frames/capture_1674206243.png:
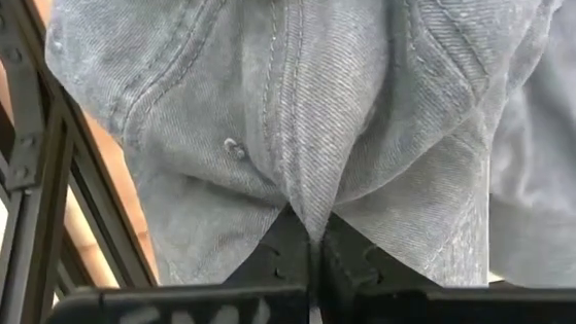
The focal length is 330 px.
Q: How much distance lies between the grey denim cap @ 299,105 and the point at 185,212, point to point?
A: 6.3 cm
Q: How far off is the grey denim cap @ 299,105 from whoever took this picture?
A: 9.4 cm
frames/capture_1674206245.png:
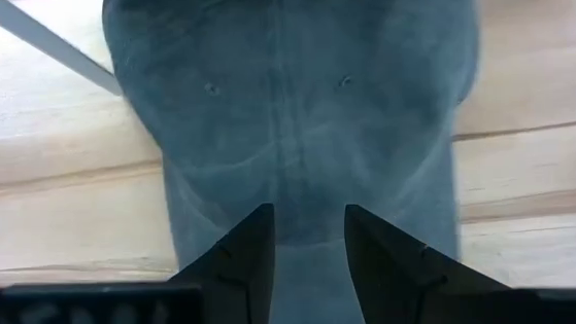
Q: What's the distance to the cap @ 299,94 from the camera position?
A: 17.1 cm
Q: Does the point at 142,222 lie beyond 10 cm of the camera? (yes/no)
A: yes
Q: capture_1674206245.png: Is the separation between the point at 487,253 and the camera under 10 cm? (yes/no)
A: no
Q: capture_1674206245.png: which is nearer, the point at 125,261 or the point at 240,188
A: the point at 240,188
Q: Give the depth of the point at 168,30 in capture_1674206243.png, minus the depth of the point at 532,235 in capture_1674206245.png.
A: -7.6 cm
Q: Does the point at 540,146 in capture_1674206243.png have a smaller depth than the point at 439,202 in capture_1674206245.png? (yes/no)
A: no
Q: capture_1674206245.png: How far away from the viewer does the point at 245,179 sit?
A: 17.5 cm
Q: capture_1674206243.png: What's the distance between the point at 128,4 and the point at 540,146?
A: 24.7 cm
